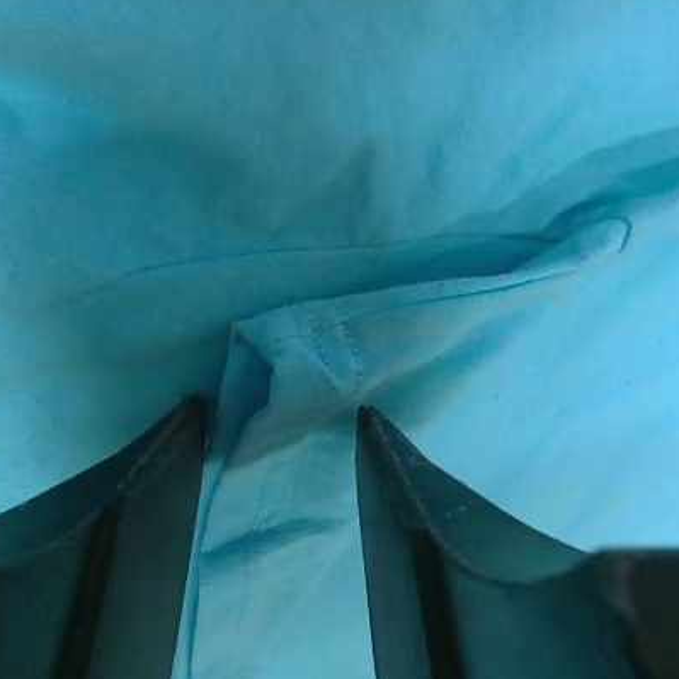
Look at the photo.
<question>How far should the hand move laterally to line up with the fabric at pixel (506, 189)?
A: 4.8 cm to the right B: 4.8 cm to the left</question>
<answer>A</answer>
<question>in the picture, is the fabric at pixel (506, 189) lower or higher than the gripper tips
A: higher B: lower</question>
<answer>A</answer>
